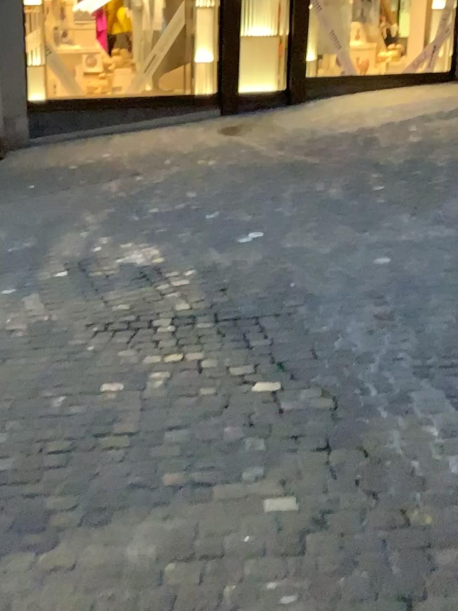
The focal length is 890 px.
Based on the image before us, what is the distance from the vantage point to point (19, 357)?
3976mm

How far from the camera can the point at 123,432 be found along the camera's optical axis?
10.2 ft

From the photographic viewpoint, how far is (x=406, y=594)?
216 cm

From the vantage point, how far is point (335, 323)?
13.5ft

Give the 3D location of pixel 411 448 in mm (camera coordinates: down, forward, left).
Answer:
(451, 2879, -572)

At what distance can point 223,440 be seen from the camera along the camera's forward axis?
9.86 feet

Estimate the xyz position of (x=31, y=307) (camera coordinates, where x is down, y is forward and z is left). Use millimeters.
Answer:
(10, 4720, 1058)

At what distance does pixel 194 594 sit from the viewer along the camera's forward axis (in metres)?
2.18

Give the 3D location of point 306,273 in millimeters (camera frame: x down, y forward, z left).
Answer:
(-176, 4942, -428)

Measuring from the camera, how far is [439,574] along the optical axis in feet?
7.32

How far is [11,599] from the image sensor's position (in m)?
2.18

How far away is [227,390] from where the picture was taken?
3.44 m
